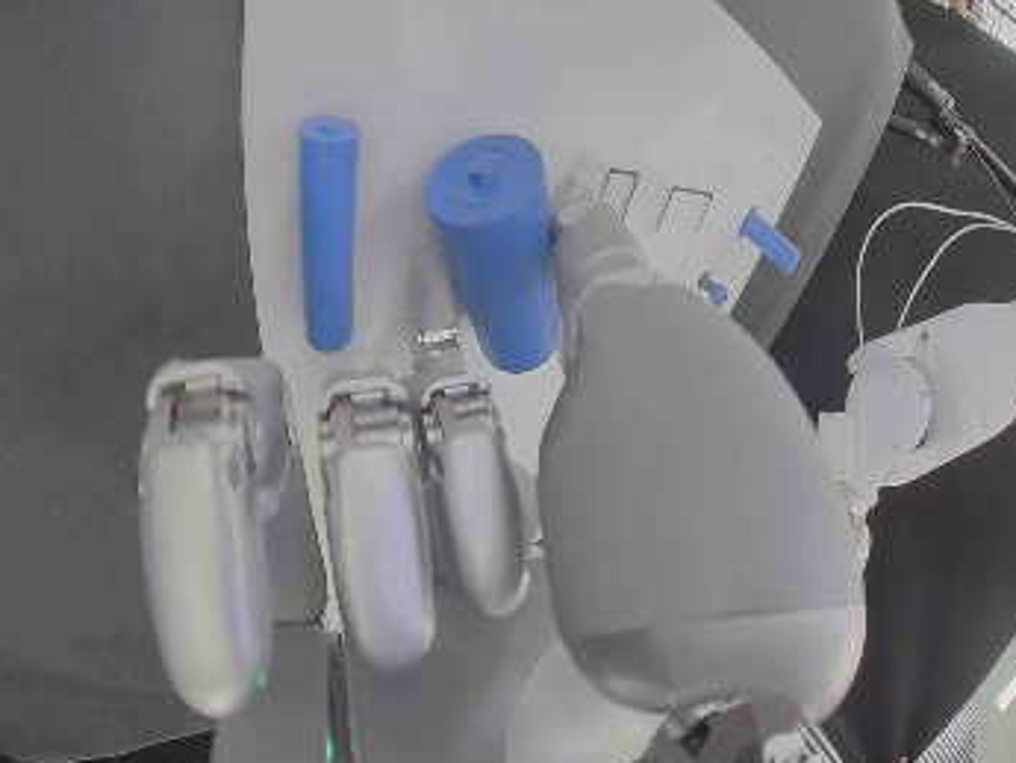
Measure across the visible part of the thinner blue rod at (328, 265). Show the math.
Physical size ~ 4.9 cm
Endpoints: (328, 119), (328, 349)
Size in the image = 349 - 119 = 230 px
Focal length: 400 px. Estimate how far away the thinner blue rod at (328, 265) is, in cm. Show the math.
Distance = focal length * physical size / size in the image = 400 * 4.9 / 230 = 8.5 cm
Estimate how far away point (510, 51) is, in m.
0.10
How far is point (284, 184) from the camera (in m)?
0.08
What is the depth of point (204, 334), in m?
0.09
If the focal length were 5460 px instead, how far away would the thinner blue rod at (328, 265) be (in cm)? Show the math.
Distance = focal length * physical size / size in the image = 5460 * 4.9 / 230 = 116.3 cm
